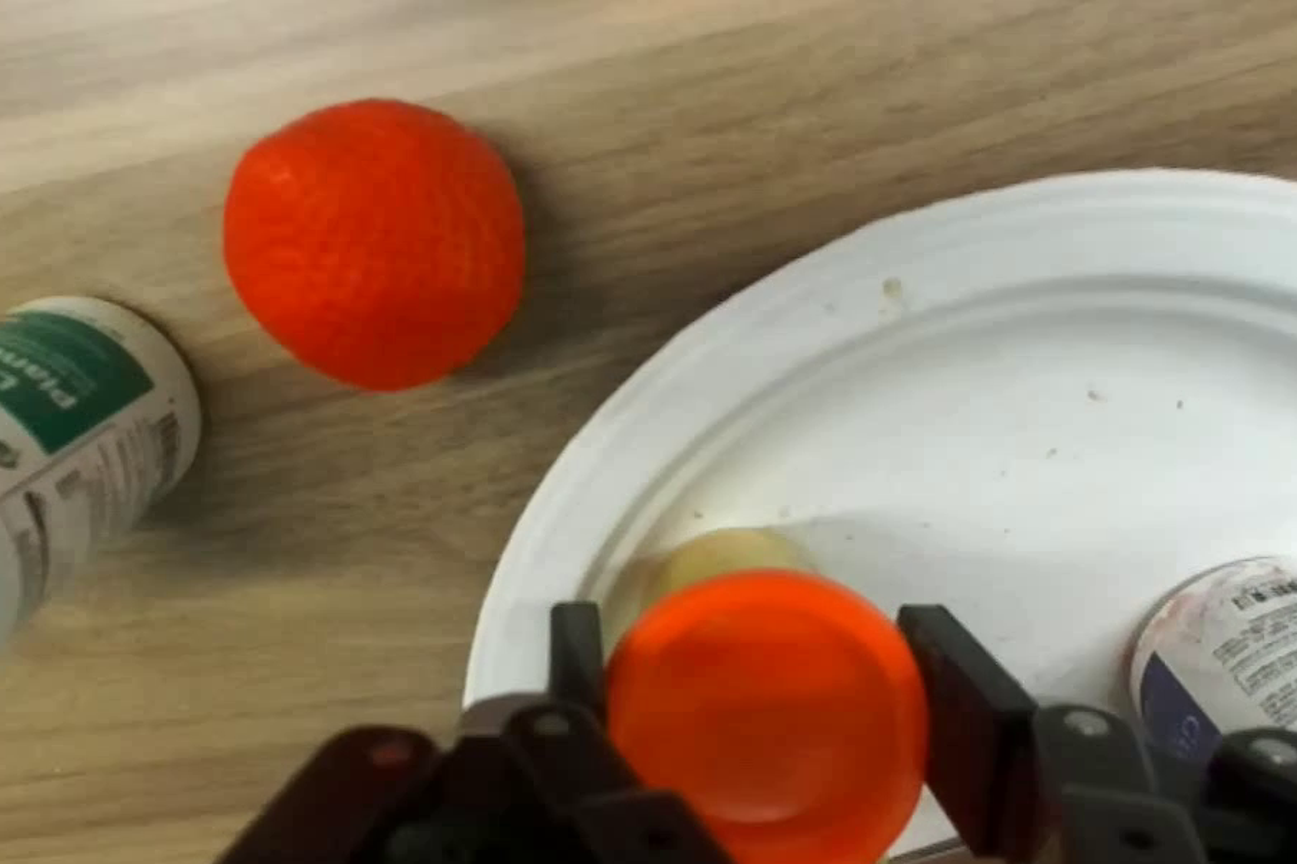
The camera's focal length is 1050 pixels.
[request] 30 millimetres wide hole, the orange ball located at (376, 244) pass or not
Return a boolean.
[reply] False
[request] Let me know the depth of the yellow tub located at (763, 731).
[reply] 158 millimetres
